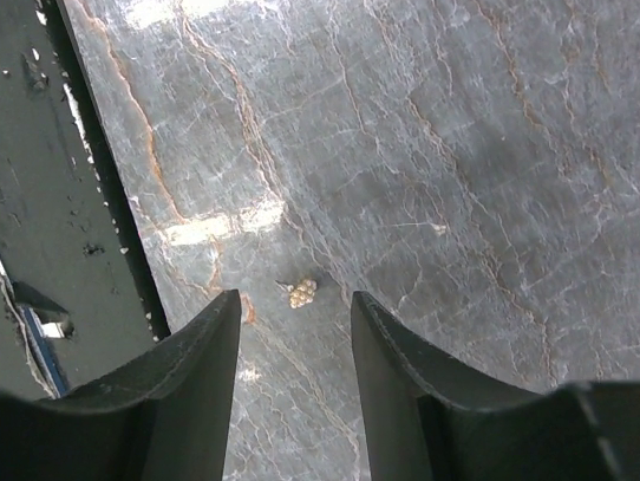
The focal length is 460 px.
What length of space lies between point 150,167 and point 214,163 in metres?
0.027

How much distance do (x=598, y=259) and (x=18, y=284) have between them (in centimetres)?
24.6

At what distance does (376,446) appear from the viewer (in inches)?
4.13

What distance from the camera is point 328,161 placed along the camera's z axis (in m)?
0.176

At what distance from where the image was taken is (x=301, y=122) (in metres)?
0.173

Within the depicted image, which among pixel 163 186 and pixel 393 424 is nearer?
pixel 393 424

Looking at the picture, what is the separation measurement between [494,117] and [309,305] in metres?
0.102

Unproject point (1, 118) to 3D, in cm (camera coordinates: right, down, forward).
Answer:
(-13.1, -5.0, 18.3)

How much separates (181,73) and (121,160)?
0.145ft

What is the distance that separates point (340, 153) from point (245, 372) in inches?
4.32

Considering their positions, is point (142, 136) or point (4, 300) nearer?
point (142, 136)

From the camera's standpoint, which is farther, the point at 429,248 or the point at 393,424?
the point at 429,248

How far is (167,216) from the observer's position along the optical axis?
19.2 centimetres

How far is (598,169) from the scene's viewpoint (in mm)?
166

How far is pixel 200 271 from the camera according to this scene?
19.8 cm

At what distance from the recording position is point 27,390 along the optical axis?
0.226 meters

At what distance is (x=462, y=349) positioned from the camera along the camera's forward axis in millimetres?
195

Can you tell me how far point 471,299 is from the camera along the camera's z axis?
187 millimetres

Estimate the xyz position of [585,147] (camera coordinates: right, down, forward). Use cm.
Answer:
(9.3, -3.3, 16.4)

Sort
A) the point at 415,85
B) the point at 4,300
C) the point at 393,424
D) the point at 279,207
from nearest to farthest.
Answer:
the point at 393,424 → the point at 415,85 → the point at 279,207 → the point at 4,300

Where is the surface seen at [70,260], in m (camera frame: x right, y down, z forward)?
(-0.112, 0.009, 0.201)

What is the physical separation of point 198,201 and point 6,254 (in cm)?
9.6

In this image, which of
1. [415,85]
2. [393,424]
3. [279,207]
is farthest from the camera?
[279,207]
